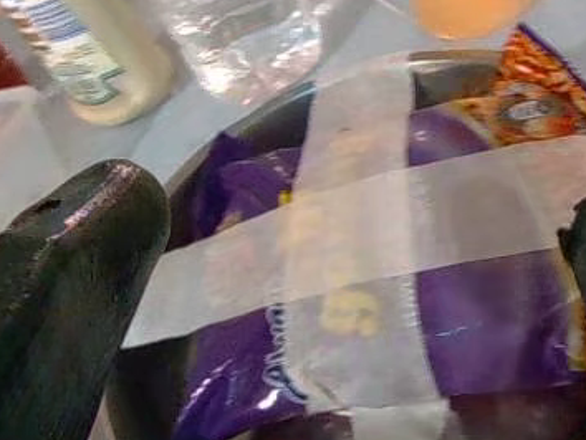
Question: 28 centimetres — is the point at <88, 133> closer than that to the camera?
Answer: No

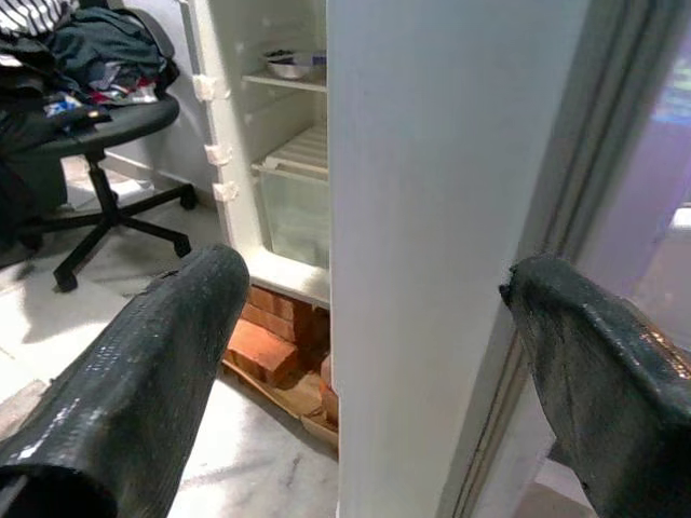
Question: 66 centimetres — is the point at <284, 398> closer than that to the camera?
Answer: No

